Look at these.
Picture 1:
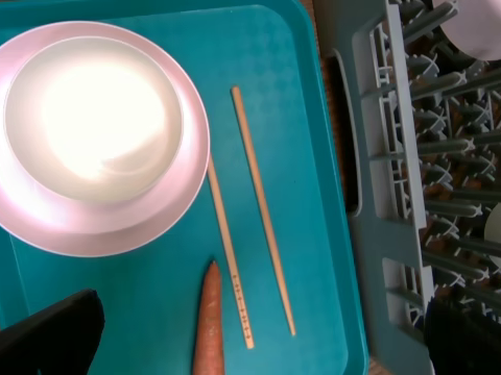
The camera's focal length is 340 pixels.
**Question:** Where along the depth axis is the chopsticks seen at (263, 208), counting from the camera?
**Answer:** 315 millimeters

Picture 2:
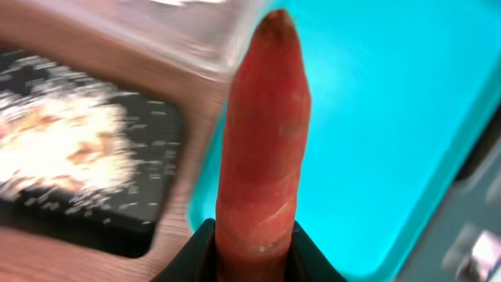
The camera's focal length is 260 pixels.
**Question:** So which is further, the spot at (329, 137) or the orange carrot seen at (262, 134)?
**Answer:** The spot at (329, 137)

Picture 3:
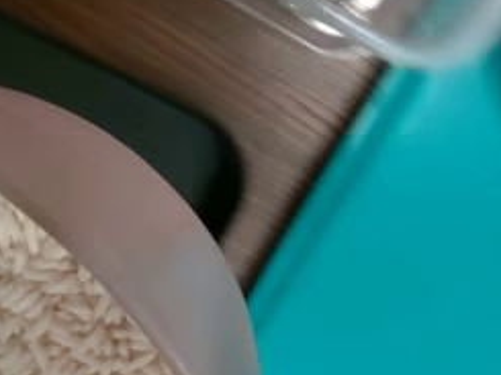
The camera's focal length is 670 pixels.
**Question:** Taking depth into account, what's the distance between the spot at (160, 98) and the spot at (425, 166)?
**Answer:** 109 millimeters

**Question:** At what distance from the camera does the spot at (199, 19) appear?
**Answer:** 253 millimeters

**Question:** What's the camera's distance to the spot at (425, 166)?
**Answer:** 269 millimeters

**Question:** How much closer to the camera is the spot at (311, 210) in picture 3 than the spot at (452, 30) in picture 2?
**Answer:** 43 millimeters

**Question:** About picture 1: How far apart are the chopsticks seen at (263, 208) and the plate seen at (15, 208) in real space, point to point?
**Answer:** 202 millimeters

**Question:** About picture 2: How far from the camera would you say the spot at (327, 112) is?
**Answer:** 308 millimeters

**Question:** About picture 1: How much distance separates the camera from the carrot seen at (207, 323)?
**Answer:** 294 millimeters

